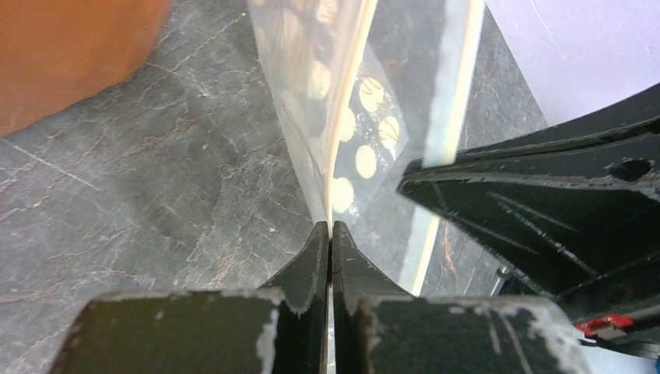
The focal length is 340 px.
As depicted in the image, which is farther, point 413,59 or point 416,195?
point 413,59

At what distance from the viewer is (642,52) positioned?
44.2 cm

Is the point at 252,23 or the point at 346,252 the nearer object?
the point at 346,252

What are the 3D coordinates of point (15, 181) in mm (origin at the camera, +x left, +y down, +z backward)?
(169, -4, -175)

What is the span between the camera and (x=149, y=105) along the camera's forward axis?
216mm

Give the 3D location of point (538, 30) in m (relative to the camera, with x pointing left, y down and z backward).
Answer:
(-0.302, -0.234, -0.495)

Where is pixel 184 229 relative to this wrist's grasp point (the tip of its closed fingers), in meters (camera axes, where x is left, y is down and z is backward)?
(0.096, 0.008, -0.068)

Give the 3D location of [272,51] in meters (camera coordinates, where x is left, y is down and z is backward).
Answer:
(0.051, -0.109, -0.268)

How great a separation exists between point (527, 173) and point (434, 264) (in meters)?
0.241

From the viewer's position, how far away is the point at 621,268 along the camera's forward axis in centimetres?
11.2

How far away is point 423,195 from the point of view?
0.147 metres

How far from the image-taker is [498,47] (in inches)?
19.06

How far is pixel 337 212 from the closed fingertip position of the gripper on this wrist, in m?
0.135

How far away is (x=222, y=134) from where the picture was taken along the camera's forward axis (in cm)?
24.0

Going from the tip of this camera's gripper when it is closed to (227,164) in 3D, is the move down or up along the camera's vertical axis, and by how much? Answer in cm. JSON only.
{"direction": "up", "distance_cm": 3.6}

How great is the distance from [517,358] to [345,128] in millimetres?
284

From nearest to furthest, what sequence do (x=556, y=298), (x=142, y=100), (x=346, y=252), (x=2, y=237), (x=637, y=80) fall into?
(x=346, y=252) → (x=556, y=298) → (x=2, y=237) → (x=142, y=100) → (x=637, y=80)

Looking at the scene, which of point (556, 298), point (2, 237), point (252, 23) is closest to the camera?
point (556, 298)

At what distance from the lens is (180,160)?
0.729 ft

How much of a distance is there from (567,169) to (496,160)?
2.4 centimetres

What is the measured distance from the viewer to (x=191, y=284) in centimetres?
21.4

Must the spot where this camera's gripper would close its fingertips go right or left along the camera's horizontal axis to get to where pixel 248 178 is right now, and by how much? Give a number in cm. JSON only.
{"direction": "left", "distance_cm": 6.2}

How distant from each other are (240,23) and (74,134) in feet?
0.464

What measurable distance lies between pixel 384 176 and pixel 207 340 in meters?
0.296

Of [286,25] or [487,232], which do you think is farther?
[286,25]

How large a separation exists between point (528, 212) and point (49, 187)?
0.237 metres

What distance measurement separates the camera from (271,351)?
3.2cm
